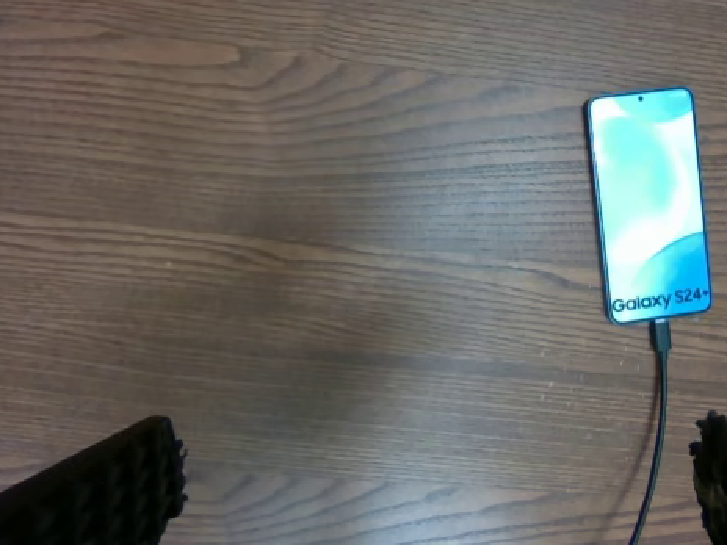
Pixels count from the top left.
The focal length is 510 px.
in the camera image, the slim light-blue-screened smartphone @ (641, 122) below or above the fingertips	above
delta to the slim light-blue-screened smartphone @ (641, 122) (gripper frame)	15 cm to the right; 1 cm up; 28 cm forward
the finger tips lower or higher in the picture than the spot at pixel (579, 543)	higher
